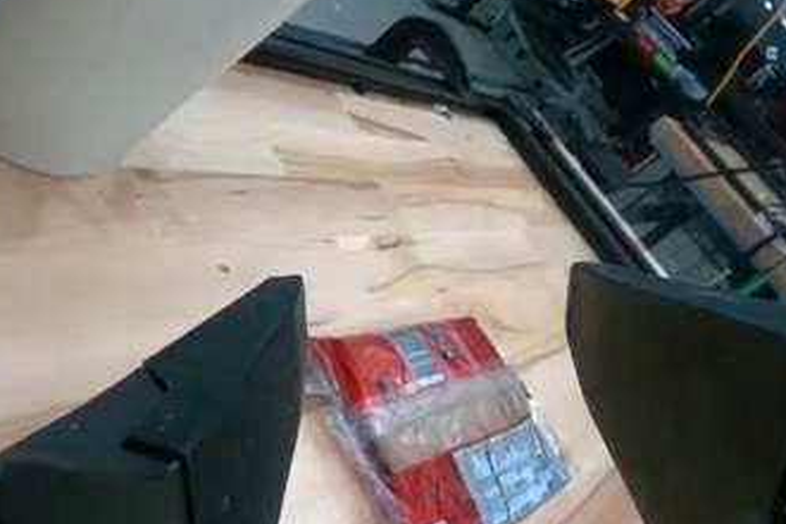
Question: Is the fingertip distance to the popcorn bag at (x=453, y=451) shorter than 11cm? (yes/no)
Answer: No.

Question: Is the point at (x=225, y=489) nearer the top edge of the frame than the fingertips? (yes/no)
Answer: No.

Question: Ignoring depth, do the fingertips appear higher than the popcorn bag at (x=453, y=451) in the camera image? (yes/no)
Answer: Yes.

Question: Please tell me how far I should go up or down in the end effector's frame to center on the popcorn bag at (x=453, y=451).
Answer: 17.1cm down.

